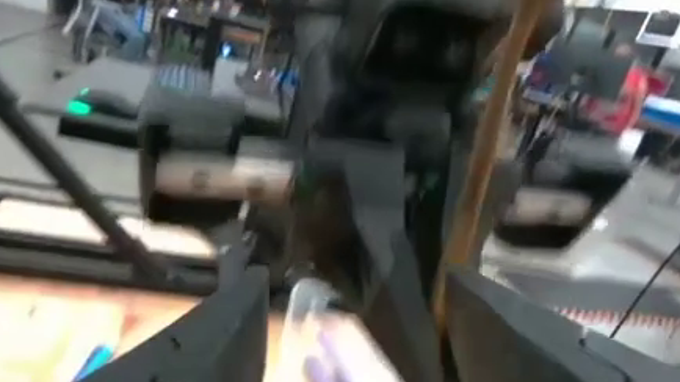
Is the point at 602,313 or is the point at 65,298 the farther one from the camera?
Answer:
Farther: the point at 602,313
Is the point at 328,113 or is the point at 671,342 the farther one from the camera?
Answer:
Farther: the point at 671,342
Is the point at 547,296 or is the point at 159,237 the farther one from the camera?
Answer:
Farther: the point at 547,296
